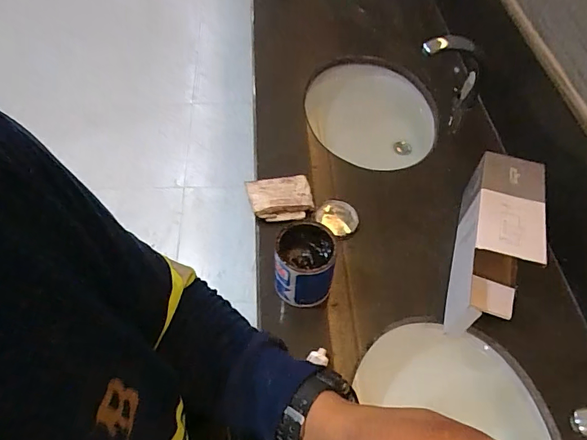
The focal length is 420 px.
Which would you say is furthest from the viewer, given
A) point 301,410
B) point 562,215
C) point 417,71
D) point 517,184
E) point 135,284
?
point 417,71

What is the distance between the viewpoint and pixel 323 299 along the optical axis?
73.1cm

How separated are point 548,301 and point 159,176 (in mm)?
1749

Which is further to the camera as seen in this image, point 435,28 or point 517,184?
point 435,28

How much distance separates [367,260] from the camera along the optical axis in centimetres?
82.2

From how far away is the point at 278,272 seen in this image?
68.7 centimetres

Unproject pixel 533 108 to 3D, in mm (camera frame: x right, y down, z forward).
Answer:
(598, -274, 1066)

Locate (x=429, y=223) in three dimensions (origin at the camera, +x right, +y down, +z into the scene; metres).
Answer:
(0.287, 0.009, 0.882)

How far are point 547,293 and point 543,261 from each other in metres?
0.218

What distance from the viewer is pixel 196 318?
37.3 cm

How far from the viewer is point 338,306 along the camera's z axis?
0.743 meters

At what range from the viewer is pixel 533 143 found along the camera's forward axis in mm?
1102

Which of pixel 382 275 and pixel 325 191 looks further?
pixel 325 191

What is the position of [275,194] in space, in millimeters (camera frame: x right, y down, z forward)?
(-36, -49, 873)

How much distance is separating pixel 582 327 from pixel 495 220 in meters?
0.281

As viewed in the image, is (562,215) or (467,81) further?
(467,81)

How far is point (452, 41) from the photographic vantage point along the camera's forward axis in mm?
1001

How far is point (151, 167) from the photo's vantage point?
2.122 m

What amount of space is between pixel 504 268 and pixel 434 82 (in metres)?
0.630

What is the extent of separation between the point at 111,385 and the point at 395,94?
3.723 ft

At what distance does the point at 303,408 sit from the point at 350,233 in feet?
1.876

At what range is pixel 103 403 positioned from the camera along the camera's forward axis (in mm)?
221

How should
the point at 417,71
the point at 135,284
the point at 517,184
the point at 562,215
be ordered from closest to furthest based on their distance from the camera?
the point at 135,284, the point at 517,184, the point at 562,215, the point at 417,71
